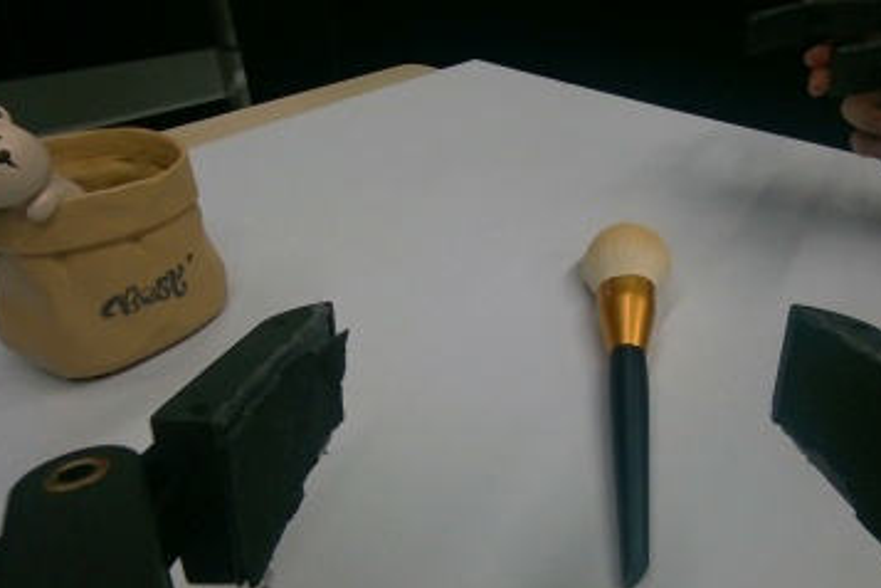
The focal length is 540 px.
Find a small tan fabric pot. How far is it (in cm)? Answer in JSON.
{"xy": [102, 248], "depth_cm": 19.6}
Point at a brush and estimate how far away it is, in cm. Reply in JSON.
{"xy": [628, 371], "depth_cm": 22.7}
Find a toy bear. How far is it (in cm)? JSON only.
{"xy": [16, 156], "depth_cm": 16.6}
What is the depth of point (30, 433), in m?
0.200
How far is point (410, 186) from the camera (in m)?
0.382
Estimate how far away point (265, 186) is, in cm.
36.3
